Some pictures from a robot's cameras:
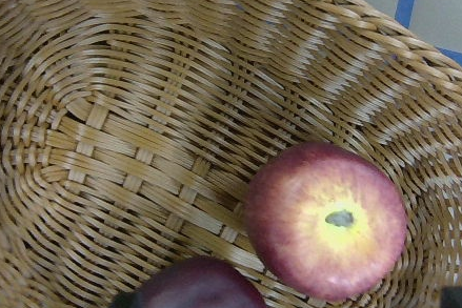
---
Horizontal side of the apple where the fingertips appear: left
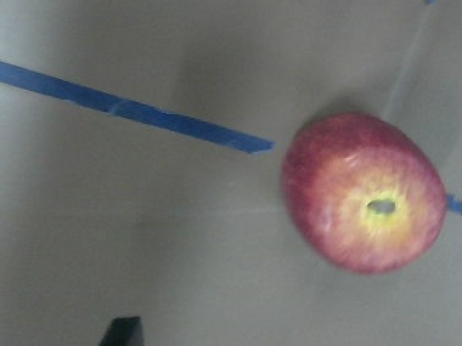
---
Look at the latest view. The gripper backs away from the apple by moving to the left.
